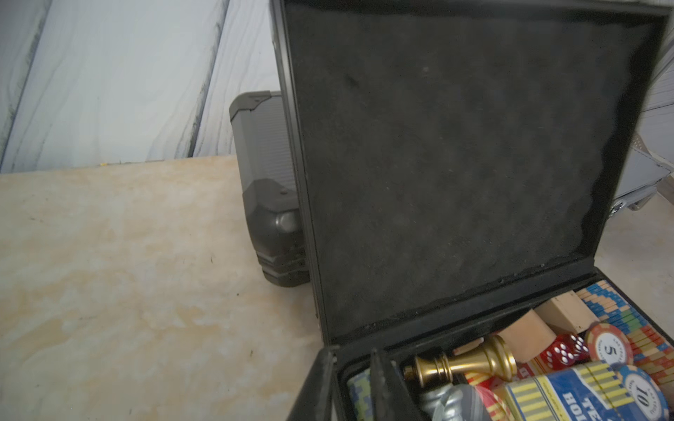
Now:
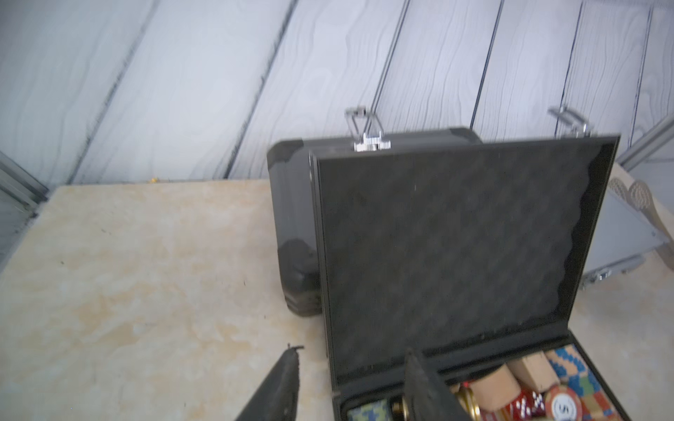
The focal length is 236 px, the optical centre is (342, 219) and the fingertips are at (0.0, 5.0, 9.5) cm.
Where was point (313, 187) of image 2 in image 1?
[279, 58]
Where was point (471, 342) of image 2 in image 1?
[490, 287]
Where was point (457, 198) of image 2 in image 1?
[478, 91]
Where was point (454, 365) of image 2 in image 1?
[473, 313]
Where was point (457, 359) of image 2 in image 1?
[476, 306]
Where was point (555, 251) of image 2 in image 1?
[583, 174]
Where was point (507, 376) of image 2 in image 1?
[536, 321]
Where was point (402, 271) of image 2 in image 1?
[409, 197]
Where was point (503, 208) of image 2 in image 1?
[532, 111]
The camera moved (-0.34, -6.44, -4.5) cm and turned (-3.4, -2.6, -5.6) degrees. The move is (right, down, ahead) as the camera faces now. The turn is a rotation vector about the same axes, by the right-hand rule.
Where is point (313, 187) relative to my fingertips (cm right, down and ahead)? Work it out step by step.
In image 1: (279, 58)
Lens distortion: small
With the camera's turn undone = (279, 58) rotated by (3.4, 2.6, 5.6) degrees = (305, 33)
Disparity in y = 33 - 187 = -154 px
Pixels from centre = 33 - 219 = -186 px
Depth = (focal length * move down - pixels from centre * move ahead) / disparity = (236 * (-6.44) - (-186) * (-4.5)) / (-154) = (-1519.84 - 837) / (-154) = -2356.84 / (-154) = 15.3 cm
Right of the camera ~ -1.9 cm
Down from the camera ~ -1.9 cm
Offset = (right, down, depth) - fingertips = (-1.9, -1.9, 15.3) - (0.0, 5.0, 9.5) = (-1.9, -6.9, 5.8) cm
Between the fingers? no
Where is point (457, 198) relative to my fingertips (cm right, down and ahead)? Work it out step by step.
In image 1: (478, 91)
Lens distortion: small
With the camera's turn undone = (478, 91) rotated by (3.4, 2.6, 5.6) degrees = (511, 84)
Disparity in y = 84 - 198 = -114 px
Pixels from centre = 84 - 219 = -135 px
Depth = (focal length * move down - pixels from centre * move ahead) / disparity = (236 * (-6.44) - (-135) * (-4.5)) / (-114) = (-1519.84 - 607.5) / (-114) = -2127.34 / (-114) = 18.7 cm
Right of the camera = (x - centre x) * depth / focal length = (457 - 342) * 18.7 / 236 = 9.1 cm
Down from the camera = (y - centre y) * depth / focal length = (198 - 219) * 18.7 / 236 = -1.7 cm
Offset = (right, down, depth) - fingertips = (9.1, -1.7, 18.7) - (0.0, 5.0, 9.5) = (9.1, -6.7, 9.2) cm
Between the fingers? no
